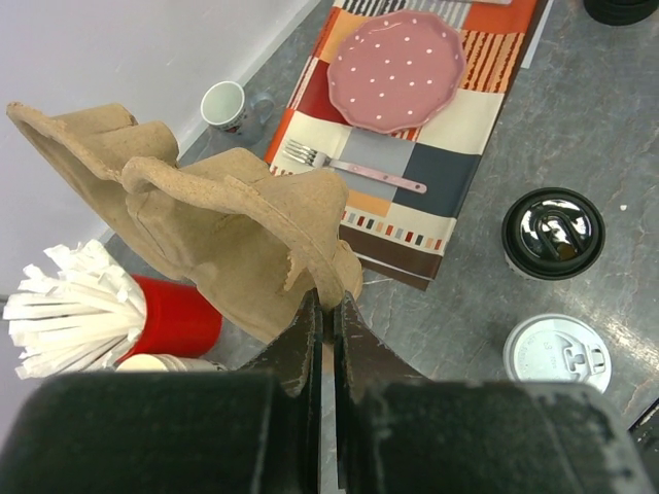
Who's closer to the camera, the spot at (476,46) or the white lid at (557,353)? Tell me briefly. Should be the white lid at (557,353).
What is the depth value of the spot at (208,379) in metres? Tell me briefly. Roughly 0.034 m.
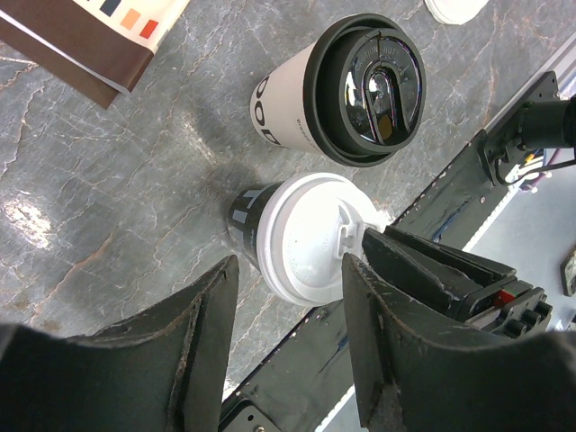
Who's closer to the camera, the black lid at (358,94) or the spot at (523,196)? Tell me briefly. Should be the black lid at (358,94).
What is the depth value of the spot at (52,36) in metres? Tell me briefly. Roughly 0.220 m.
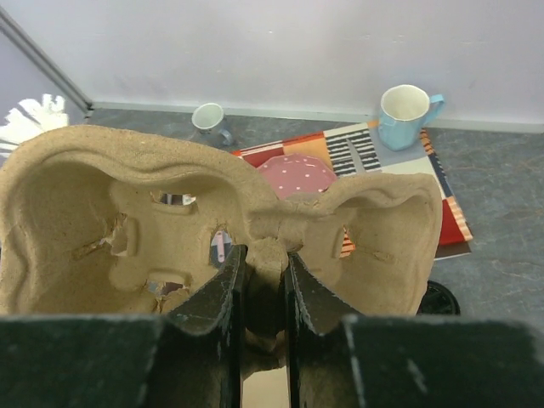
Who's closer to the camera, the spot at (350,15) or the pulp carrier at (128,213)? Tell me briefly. Should be the pulp carrier at (128,213).
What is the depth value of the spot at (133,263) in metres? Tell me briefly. Roughly 0.156 m.
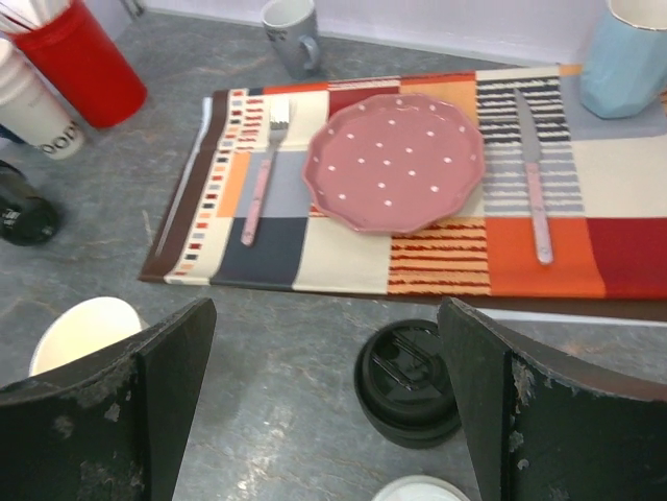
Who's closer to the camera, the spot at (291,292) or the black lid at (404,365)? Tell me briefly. Should be the black lid at (404,365).
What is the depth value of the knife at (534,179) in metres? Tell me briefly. Roughly 0.412 m.
